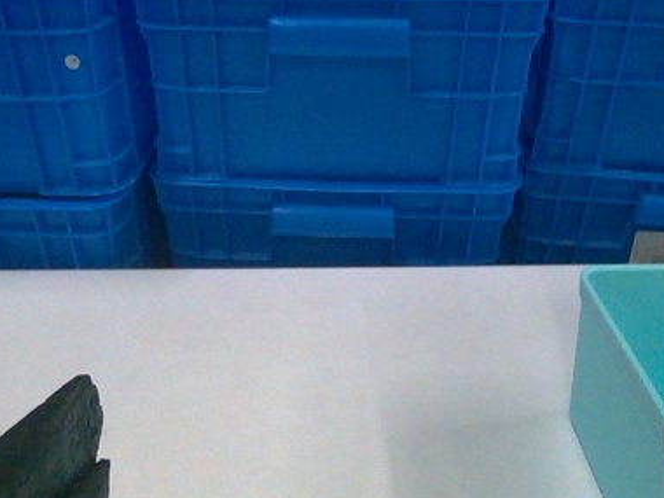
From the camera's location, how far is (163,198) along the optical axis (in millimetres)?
606

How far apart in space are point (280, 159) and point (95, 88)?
6.07 inches

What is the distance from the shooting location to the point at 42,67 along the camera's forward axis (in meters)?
0.500

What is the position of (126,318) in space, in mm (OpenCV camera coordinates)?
(-150, 51, 520)

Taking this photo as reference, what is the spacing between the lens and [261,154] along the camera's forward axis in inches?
22.81

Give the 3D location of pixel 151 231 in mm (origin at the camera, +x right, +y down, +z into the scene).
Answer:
(-160, -15, 629)

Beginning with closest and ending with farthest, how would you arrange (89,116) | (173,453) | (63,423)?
(63,423) < (173,453) < (89,116)

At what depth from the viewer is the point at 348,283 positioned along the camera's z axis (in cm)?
55.5

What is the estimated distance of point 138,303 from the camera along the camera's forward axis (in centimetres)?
53.6

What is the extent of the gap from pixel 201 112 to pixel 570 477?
1.224 feet

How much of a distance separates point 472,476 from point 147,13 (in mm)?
390

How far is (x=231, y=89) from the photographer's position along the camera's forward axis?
0.548 m

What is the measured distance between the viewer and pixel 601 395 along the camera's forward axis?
1.226ft

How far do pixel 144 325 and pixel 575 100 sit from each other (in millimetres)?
392

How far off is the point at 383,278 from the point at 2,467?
0.489m

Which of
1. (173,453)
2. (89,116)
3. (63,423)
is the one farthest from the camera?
(89,116)

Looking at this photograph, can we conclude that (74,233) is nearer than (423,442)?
No

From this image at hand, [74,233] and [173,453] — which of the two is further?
[74,233]

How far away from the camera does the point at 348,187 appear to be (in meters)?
0.585

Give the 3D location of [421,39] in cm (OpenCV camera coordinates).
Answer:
(6.7, -15.6, 52.0)

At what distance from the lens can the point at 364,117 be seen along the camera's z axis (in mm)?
558

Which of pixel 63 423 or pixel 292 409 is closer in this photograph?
pixel 63 423

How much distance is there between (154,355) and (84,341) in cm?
5.4
